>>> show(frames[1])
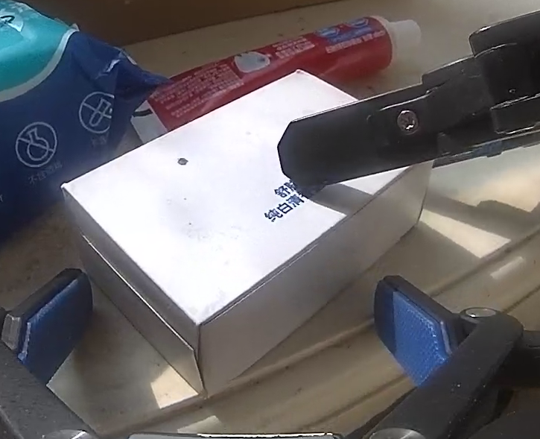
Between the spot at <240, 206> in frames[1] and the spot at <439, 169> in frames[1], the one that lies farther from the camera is the spot at <439, 169> in frames[1].
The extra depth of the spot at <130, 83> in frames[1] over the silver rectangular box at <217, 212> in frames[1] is 47 millimeters.
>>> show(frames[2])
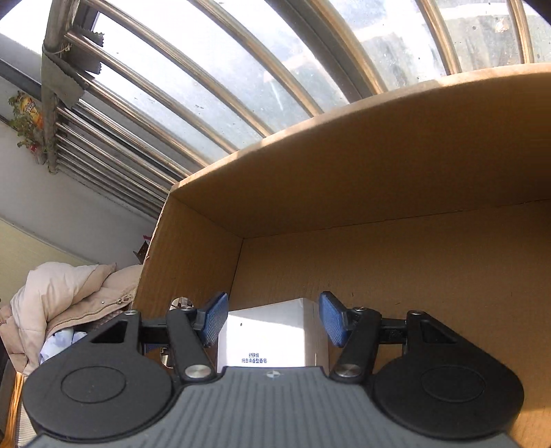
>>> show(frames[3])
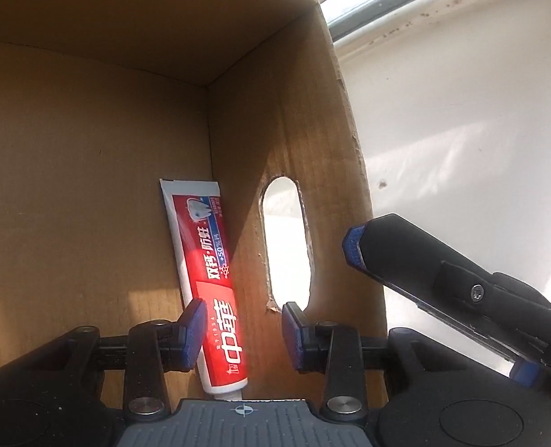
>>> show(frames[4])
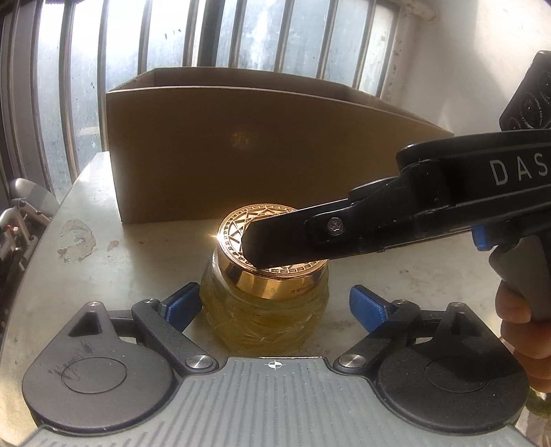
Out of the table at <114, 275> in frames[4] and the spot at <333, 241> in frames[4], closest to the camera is the spot at <333, 241> in frames[4].
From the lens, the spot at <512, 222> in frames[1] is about 207 millimeters away.
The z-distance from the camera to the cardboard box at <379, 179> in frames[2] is 167 millimeters.
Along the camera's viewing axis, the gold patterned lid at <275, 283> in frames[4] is 112 millimeters out.
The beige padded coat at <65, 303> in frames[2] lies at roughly 442 millimeters from the camera.
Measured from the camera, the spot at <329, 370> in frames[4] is 63 millimeters away.
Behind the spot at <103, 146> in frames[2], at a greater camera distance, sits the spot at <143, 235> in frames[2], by 694 millimeters.
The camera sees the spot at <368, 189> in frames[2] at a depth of 179 millimeters.
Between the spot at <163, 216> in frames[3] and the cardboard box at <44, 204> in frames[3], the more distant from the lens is the spot at <163, 216> in frames[3].
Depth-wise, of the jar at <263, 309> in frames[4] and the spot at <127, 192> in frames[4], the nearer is the jar at <263, 309> in frames[4].
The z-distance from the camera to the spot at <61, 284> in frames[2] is 457 millimeters.
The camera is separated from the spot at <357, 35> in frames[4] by 604 millimeters.
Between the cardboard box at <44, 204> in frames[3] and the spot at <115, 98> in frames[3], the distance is 76 millimeters.
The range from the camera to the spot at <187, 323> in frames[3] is 110 millimeters.
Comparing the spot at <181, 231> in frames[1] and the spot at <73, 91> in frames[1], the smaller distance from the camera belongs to the spot at <181, 231> in frames[1].
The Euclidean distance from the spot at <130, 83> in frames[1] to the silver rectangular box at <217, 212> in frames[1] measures 74 millimeters.
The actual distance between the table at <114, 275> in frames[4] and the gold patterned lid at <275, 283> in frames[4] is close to 142 millimeters.
